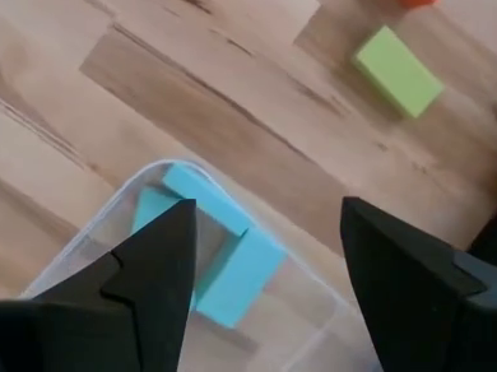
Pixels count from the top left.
How wide is the lime green bar at pixel (386, 60) where the fingers would close on it? Give it in inches. Number only. 1.3
How long is the lime green bar at pixel (386, 60) in reality? Give it in inches. Number only. 2.4
From this vantage point, how far off is the lime green bar at pixel (386, 60)? Give it in inches. Number only. 10.8
